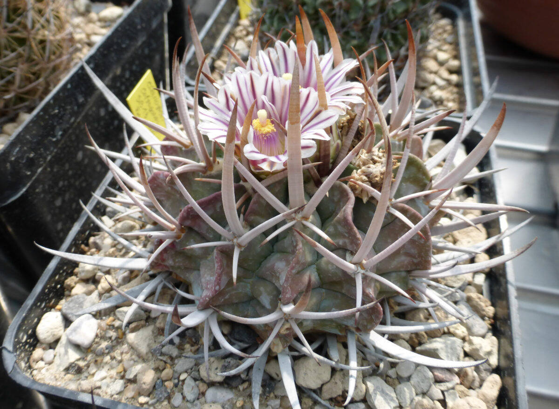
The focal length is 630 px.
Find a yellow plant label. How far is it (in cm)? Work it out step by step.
Pixel: (147, 102)
Edge pixels: (141, 77), (160, 139)
Span in pixels = √((160 - 141)² + (139 - 77)²) = 65 px
Actual span ≈ 1.7 cm
Distance = focal length · actual span / span in pixels = 630 · 1.7 / 65 = 16.5 cm
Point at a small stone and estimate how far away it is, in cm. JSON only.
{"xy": [442, 349], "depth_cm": 13.5}
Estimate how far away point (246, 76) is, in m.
0.115
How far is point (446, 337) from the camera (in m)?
0.139
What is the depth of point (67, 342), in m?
0.138
